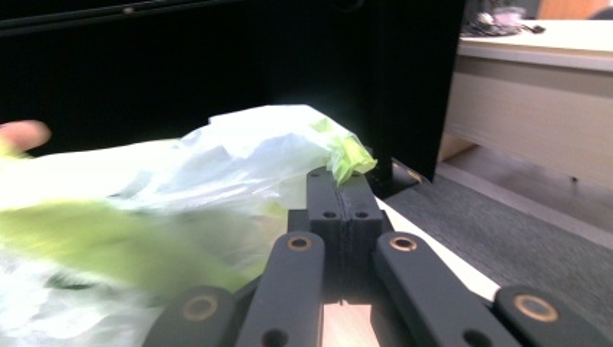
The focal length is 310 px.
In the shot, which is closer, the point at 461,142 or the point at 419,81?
the point at 419,81

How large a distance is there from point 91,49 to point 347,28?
1045mm

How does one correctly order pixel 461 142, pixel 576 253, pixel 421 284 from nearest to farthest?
1. pixel 421 284
2. pixel 576 253
3. pixel 461 142

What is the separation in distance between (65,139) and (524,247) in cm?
180.1

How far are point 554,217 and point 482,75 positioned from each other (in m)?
0.736

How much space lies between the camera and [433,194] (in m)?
1.693

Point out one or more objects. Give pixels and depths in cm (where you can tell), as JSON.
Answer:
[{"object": "desk", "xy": [534, 58], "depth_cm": 124.4}, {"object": "green bag", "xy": [179, 188]}]

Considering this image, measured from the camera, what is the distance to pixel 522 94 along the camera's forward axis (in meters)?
1.343

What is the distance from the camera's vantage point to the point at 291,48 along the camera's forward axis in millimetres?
1377

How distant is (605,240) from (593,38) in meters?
0.813

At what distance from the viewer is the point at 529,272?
3.934ft

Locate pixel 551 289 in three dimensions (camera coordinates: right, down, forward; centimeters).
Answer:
(89.2, 42.3, 112.5)

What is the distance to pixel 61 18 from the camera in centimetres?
92.4

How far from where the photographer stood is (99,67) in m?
1.018

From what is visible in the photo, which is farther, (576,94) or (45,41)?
(576,94)

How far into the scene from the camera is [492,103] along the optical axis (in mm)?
1478

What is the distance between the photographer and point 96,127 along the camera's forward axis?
3.582 feet

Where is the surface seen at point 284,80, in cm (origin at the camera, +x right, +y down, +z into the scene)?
(-9.5, -42.2, 142.2)
